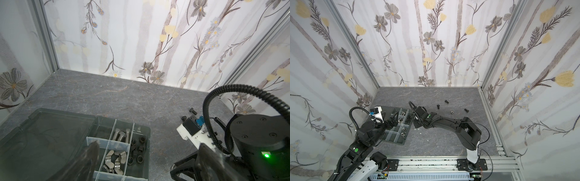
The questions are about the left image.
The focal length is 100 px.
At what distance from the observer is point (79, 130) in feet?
1.14

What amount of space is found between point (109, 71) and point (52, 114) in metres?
0.34

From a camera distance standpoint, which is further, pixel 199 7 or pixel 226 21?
pixel 226 21

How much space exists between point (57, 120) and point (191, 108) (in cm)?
60.9

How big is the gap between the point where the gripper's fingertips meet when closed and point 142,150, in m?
0.29

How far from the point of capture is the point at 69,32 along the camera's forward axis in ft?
1.59

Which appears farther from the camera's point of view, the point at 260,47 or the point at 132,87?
the point at 260,47

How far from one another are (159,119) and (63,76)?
0.52 meters

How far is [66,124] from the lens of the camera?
350 millimetres

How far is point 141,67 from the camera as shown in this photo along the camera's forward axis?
2.155ft

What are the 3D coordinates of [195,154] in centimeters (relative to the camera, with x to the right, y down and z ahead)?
(11.2, 14.7, 24.3)

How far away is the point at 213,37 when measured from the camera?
0.62 meters

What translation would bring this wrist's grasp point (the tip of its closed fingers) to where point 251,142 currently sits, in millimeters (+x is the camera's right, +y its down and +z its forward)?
(132, 12, 34)

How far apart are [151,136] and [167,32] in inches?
19.83

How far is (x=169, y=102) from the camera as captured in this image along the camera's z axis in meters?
0.60

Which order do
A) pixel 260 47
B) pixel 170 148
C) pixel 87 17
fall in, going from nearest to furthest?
pixel 170 148 < pixel 87 17 < pixel 260 47

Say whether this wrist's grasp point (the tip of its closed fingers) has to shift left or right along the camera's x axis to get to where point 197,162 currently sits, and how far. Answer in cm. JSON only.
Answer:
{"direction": "right", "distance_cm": 9.9}

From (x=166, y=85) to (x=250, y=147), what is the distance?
0.65m

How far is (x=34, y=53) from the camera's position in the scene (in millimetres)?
434

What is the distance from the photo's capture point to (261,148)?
0.12 m

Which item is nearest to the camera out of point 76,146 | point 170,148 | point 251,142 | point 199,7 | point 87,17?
point 251,142

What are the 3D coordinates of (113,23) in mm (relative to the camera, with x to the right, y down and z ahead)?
(-170, -301, 494)

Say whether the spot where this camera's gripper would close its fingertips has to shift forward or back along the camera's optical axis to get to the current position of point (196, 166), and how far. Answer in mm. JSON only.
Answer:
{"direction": "forward", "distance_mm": 103}

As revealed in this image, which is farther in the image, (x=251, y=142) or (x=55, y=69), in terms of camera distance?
(x=55, y=69)

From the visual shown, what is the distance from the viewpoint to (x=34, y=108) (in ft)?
1.18

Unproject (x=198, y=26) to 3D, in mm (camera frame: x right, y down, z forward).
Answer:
(282, -332, 571)
